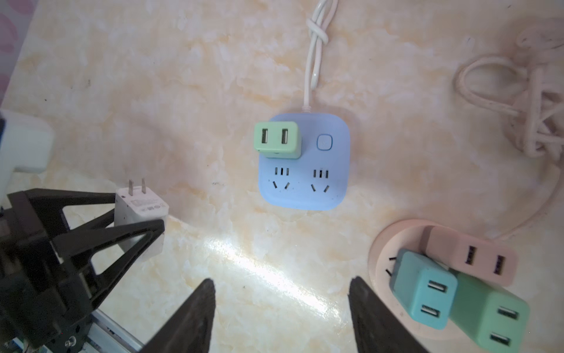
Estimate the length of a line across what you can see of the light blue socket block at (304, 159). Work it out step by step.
Actual span ~ 9.7 cm
Edge pixels: (302, 209), (306, 113)
Apparent span = sqrt((306 - 302)**2 + (209 - 113)**2) = 96 px
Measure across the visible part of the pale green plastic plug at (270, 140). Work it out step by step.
Actual span ~ 4.2 cm
Edge pixels: (253, 140), (301, 140)
Apparent span = 301 - 253 = 48 px
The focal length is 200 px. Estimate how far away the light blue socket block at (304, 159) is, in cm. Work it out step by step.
Depth = focal length * actual span / apparent span = 200 * 9.7 / 96 = 20.2 cm
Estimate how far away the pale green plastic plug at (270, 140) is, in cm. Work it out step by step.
Depth = focal length * actual span / apparent span = 200 * 4.2 / 48 = 17.5 cm
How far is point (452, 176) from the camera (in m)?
0.212
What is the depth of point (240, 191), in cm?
25.7
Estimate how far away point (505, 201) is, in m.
0.202
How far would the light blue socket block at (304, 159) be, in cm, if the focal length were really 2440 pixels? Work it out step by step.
Depth = focal length * actual span / apparent span = 2440 * 9.7 / 96 = 246.5 cm
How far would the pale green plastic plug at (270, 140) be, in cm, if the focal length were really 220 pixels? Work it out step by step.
Depth = focal length * actual span / apparent span = 220 * 4.2 / 48 = 19.2 cm
